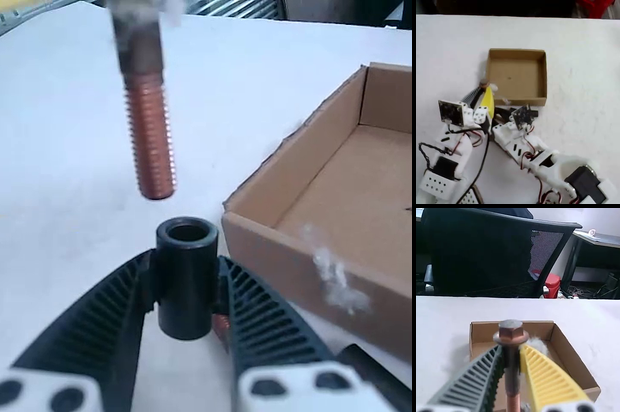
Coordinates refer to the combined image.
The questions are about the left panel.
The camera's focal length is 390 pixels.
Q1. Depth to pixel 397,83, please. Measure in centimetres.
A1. 22.6 cm

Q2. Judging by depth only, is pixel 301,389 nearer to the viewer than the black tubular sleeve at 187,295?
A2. yes

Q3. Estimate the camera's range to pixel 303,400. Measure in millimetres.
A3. 71 mm

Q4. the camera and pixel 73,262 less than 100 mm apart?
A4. no

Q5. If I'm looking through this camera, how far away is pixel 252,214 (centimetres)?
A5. 18.2 cm

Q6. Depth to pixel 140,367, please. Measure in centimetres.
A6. 16.8 cm

